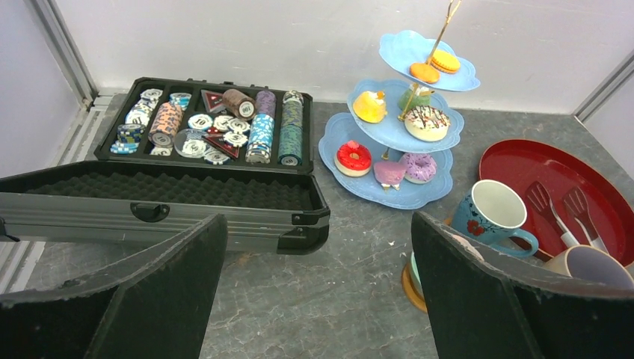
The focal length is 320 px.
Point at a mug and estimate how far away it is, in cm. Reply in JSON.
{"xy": [490, 194], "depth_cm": 48.1}
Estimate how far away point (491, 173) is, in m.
0.647
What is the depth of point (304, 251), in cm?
32.1
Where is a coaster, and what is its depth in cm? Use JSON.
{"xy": [408, 289], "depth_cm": 46.8}
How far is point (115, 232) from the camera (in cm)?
28.9
